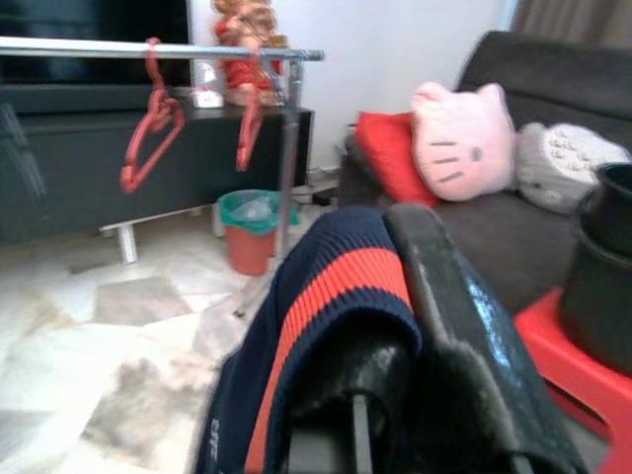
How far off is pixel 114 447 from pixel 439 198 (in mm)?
1050

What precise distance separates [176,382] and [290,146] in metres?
0.679

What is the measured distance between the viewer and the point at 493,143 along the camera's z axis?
1.175 meters

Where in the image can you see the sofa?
(533, 227)

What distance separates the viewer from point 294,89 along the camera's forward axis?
2.741 ft

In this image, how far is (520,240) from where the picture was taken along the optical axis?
1052 millimetres

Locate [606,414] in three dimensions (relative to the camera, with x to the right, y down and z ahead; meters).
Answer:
(0.462, 0.297, 0.645)

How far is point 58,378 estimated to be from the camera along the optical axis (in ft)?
3.323

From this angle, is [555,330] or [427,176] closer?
[555,330]

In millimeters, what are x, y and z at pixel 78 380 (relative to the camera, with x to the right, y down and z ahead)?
(-619, 386, 1012)

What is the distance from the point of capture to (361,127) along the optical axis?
1231 mm

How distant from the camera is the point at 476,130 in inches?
45.42

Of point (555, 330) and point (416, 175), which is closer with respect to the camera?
point (555, 330)

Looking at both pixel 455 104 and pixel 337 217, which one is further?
pixel 455 104

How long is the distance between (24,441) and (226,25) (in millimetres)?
1438

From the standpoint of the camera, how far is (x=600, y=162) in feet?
3.663

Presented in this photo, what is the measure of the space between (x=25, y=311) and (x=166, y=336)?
456 mm

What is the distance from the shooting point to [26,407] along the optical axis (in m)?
0.938
